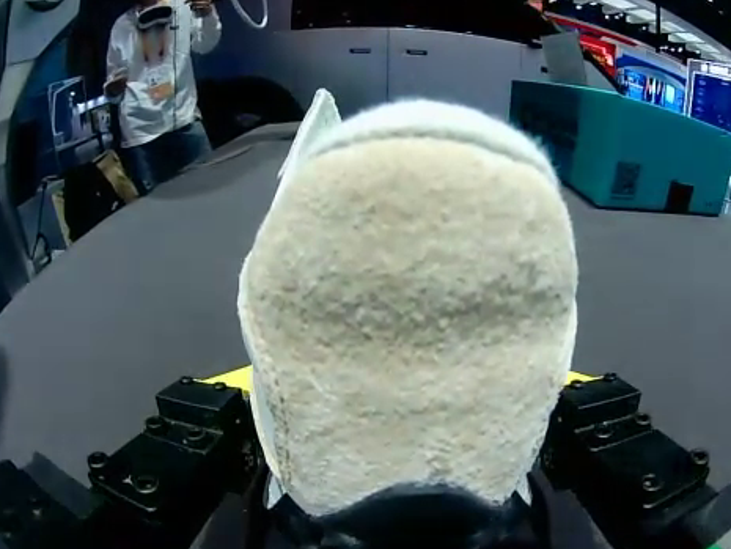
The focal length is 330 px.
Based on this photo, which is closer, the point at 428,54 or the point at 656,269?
the point at 656,269

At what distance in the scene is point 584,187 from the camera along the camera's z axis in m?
0.347

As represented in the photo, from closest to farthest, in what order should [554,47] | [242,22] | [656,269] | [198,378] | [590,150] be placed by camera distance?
[198,378] < [656,269] < [590,150] < [554,47] < [242,22]

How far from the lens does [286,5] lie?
193.4 centimetres

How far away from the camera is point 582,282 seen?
206mm

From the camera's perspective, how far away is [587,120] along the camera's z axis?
12.37 inches

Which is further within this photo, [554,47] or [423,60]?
[423,60]

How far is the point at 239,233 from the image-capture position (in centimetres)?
28.6

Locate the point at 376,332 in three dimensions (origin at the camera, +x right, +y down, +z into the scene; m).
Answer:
(0.001, 0.008, 0.048)

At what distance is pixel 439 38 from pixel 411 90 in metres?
0.478

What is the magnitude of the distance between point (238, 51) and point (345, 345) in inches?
112.42

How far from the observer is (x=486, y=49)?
199.0cm

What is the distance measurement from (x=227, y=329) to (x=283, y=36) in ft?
8.639

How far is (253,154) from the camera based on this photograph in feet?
1.785

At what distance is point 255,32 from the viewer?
6.560ft

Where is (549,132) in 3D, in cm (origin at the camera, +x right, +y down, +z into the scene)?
(28.0, -21.4, 42.1)

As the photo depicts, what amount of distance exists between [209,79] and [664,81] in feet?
21.034

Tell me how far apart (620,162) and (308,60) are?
95.92 inches

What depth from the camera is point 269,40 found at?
202.5cm

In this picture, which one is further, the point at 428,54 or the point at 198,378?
the point at 428,54

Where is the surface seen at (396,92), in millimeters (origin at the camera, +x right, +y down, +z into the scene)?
(210, -1336, 2188)

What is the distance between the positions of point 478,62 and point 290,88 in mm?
1456

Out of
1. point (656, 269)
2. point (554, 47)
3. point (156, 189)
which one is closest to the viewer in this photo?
point (656, 269)
